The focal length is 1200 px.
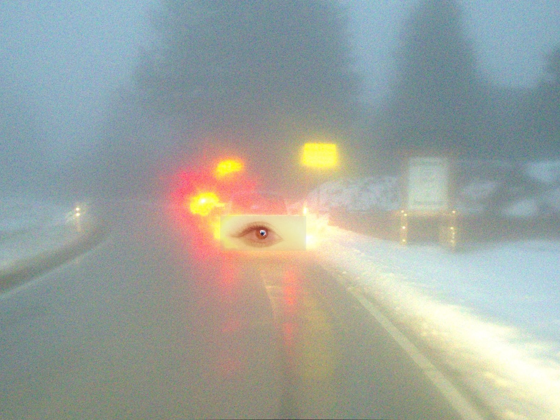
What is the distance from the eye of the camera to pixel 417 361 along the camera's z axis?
423 inches

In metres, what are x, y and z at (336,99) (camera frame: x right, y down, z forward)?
(1.63, -3.17, 34.47)

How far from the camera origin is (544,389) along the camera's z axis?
349 inches

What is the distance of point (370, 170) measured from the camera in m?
34.6

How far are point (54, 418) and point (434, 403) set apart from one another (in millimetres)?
2686

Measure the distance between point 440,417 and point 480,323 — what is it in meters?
4.20

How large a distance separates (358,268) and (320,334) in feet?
45.1

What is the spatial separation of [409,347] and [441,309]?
7.65 feet

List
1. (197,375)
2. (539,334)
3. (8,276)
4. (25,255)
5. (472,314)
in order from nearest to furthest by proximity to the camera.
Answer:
(197,375)
(539,334)
(472,314)
(8,276)
(25,255)

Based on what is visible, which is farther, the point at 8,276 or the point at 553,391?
the point at 8,276

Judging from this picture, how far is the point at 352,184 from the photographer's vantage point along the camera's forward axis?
34.5m

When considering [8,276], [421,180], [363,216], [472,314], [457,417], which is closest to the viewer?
[457,417]

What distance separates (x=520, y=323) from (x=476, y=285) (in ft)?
17.3

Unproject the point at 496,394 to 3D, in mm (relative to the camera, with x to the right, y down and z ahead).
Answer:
(1646, 1390, 9105)

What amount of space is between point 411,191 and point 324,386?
8.52 metres

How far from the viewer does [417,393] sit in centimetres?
907

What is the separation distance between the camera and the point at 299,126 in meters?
34.5

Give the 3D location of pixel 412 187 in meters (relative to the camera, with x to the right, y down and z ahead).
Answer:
(3.13, -0.53, 28.21)

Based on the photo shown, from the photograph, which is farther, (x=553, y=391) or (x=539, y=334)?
(x=539, y=334)

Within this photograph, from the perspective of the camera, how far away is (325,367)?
3445cm

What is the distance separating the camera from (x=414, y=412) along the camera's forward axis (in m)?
8.20

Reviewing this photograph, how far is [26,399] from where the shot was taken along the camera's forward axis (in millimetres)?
8784

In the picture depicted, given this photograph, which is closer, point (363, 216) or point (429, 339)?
point (429, 339)
